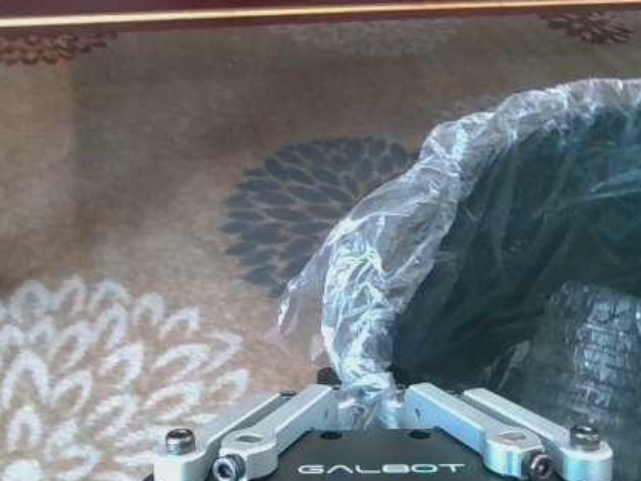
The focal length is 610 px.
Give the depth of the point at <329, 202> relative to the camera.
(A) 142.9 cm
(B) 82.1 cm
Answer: B
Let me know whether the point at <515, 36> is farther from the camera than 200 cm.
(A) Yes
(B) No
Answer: B
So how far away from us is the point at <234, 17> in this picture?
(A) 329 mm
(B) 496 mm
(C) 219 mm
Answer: B
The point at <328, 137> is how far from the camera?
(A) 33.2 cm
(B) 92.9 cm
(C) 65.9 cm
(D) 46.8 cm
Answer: B
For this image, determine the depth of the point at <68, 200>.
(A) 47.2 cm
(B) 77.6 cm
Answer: B
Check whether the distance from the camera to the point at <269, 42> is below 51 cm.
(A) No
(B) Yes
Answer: A
